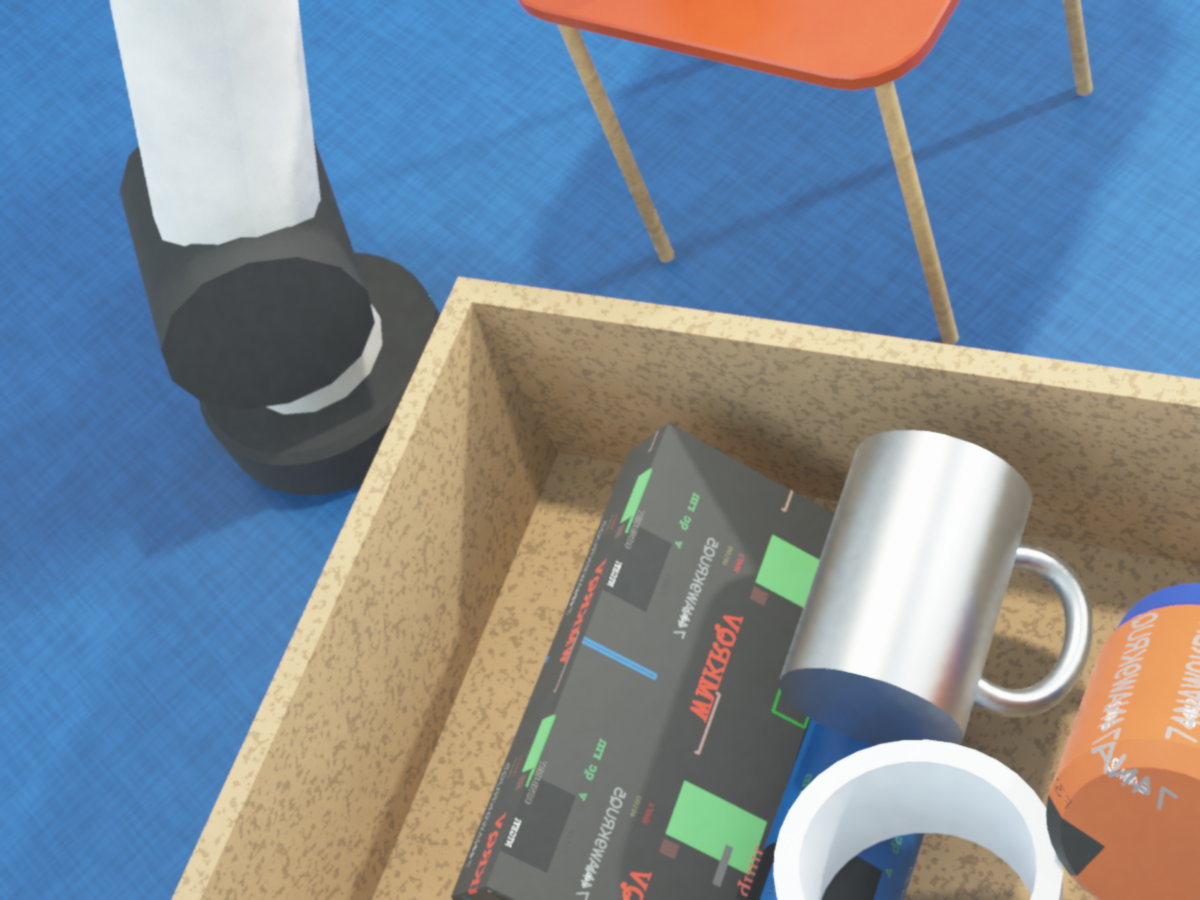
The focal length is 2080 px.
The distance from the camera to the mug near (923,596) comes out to 707 mm.
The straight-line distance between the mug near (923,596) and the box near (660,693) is 118 mm.
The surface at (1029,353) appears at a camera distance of 892 mm.
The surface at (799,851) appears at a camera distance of 677 mm.
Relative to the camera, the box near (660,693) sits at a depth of 775 mm.
